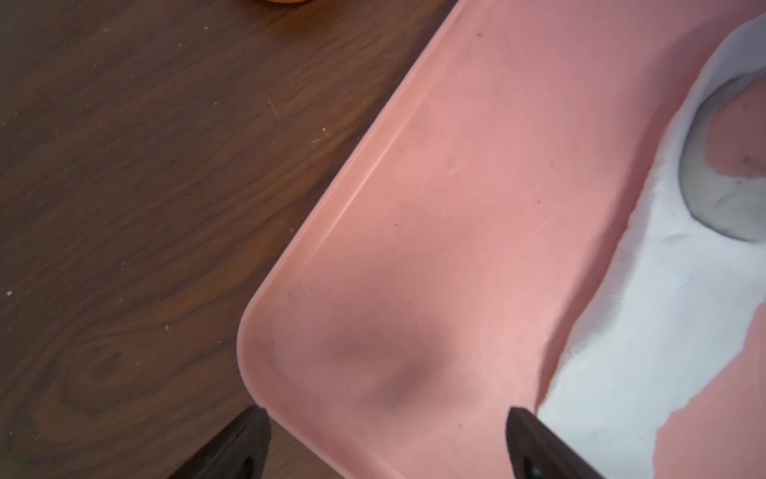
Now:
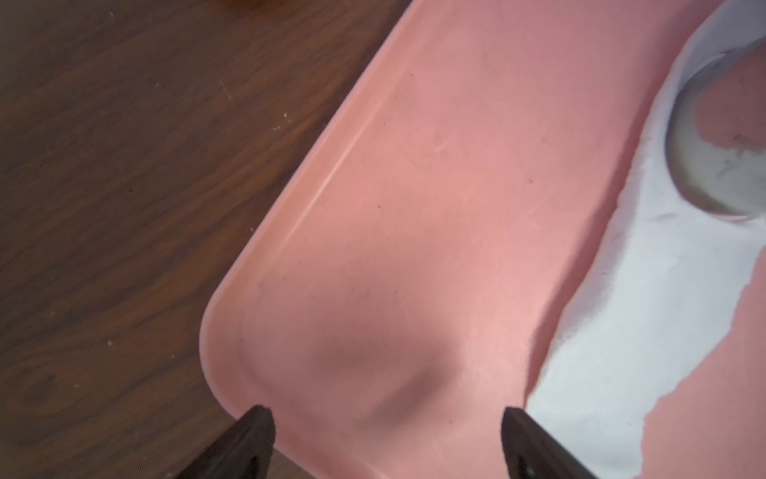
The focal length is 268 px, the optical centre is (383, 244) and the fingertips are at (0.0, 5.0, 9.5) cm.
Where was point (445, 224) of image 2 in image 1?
[457, 242]
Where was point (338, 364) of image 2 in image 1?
[357, 366]
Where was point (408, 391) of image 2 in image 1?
[423, 392]
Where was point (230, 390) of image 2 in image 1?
[260, 386]
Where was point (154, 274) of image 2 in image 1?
[206, 269]
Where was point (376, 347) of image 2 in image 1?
[391, 353]
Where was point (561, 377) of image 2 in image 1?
[570, 390]
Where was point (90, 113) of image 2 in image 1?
[159, 128]
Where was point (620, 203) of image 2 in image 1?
[630, 224]
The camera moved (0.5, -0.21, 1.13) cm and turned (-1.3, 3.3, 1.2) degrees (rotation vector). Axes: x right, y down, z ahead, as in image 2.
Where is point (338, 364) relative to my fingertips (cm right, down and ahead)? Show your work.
In image 1: (357, 366)
Lens distortion: small
Corrected for the turn = (357, 366) rotated by (1.3, -3.3, -1.2) degrees = (344, 360)
Disparity in x = 344 - 338 = 6 px, too small to triangulate
Depth ≈ 12.2 cm
Right of the camera ≈ -2.1 cm
Down from the camera ≈ 5.1 cm
Offset = (right, down, depth) - fingertips = (-2.1, 5.1, 12.2) - (0.0, 5.0, 9.5) = (-2.1, 0.1, 2.7) cm
Between the fingers? no
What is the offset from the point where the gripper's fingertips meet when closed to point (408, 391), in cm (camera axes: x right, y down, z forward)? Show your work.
In image 1: (423, 392)
Lens distortion: small
Corrected for the turn = (423, 392) rotated by (1.3, -3.3, -1.2) degrees = (410, 382)
Disparity in y = 382 - 391 = -9 px, too small to triangulate
Depth ≈ 12.4 cm
Right of the camera ≈ 1.2 cm
Down from the camera ≈ 6.4 cm
Offset = (right, down, depth) - fingertips = (1.2, 6.4, 12.4) - (0.0, 5.0, 9.5) = (1.2, 1.4, 2.9) cm
Between the fingers? no
